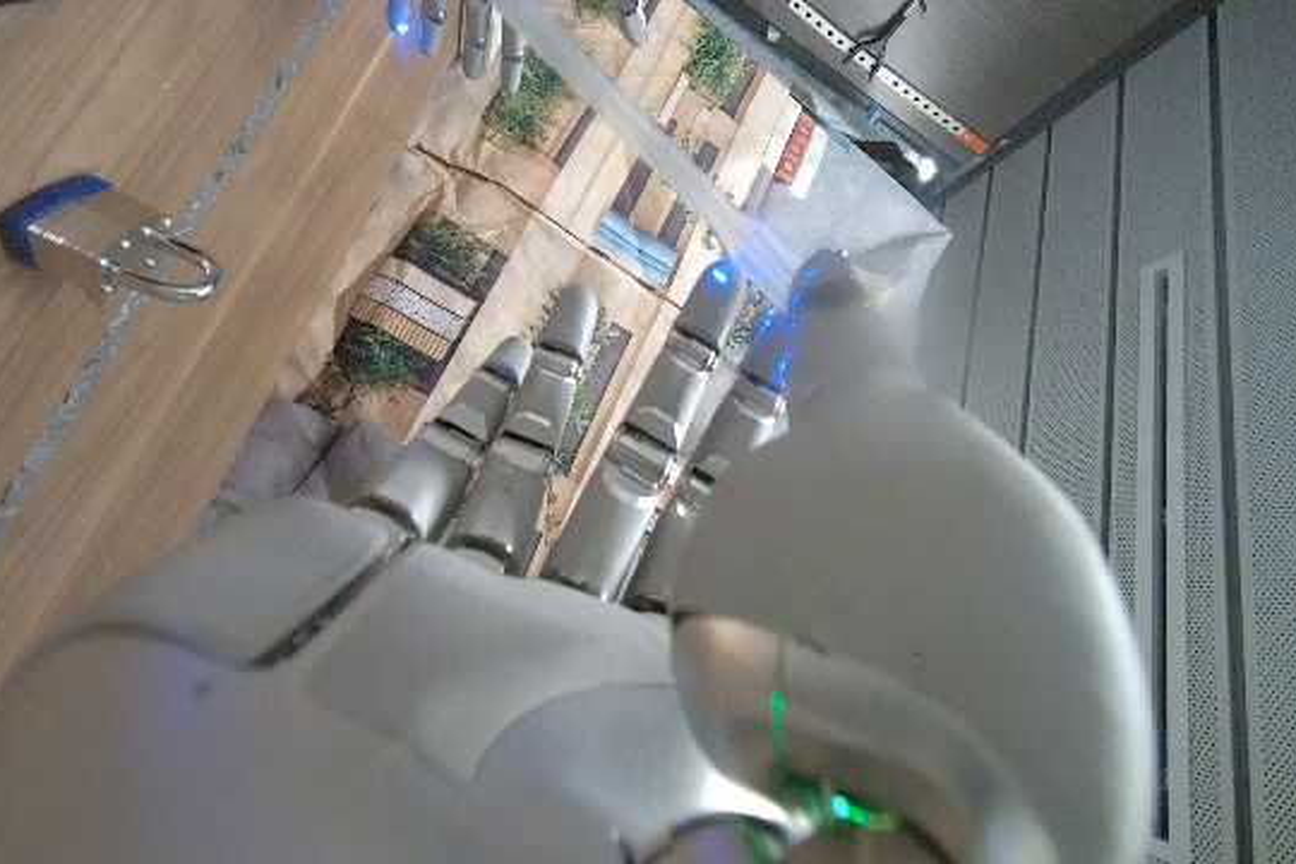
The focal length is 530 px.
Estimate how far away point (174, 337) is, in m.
0.390
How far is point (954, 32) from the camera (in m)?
1.678
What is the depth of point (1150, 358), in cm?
124.6
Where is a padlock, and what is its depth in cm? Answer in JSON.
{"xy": [80, 229], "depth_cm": 25.1}
